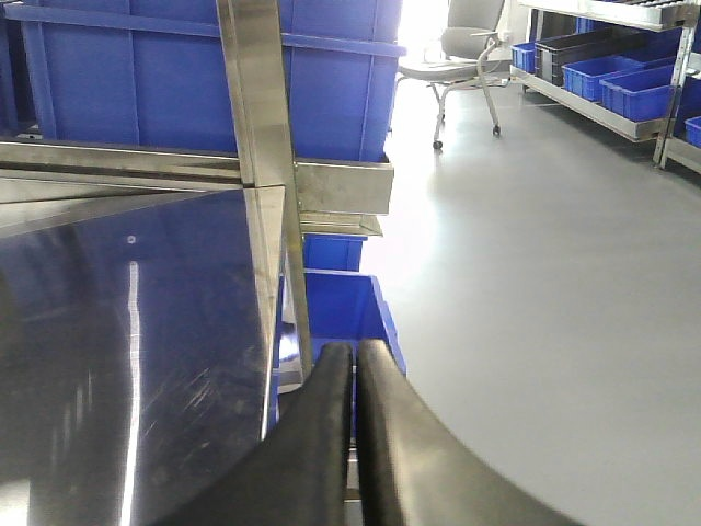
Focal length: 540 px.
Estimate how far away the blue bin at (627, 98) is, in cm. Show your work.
Actual size ≈ 37.3 cm
Edge pixels: (602, 103), (671, 90)
Size in pixels = sqrt((671 - 602)^2 + (103 - 90)^2) = 70 px
Distance = focal length * actual size / size in pixels = 540 * 37.3 / 70 = 287.7 cm
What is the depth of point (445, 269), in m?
2.056
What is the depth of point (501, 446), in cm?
129.9
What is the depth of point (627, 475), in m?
1.218
